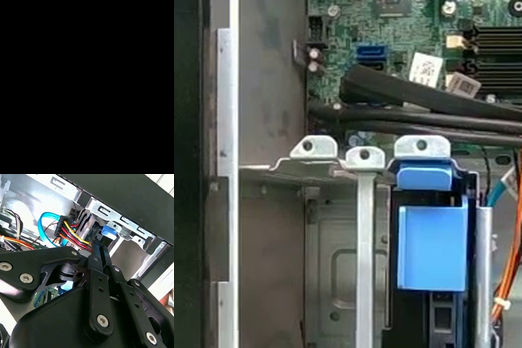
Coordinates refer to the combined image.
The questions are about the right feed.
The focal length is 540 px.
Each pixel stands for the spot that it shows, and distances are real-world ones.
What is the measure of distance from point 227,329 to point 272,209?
113 millimetres

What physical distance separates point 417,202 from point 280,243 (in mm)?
131

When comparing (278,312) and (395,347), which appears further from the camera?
(278,312)

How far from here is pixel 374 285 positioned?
0.566ft

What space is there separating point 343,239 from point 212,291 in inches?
6.62

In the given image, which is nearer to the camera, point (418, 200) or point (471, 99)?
point (418, 200)

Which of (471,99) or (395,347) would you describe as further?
(471,99)

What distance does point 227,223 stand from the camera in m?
0.169

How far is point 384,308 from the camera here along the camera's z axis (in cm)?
17.4

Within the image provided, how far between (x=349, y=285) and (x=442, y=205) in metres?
0.170

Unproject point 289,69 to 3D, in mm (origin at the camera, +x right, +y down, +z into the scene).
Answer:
(-30, -55, 299)

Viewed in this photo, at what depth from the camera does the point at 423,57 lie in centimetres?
24.3

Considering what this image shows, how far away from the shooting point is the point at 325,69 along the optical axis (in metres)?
0.322

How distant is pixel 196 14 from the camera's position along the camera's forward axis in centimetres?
16.6

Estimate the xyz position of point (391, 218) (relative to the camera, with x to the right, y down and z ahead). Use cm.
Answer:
(1.4, 1.5, 17.2)

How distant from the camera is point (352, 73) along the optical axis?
257mm

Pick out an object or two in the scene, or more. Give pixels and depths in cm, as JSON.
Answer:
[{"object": "disk", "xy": [431, 247], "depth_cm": 16.4}]

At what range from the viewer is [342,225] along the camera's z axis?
329 mm
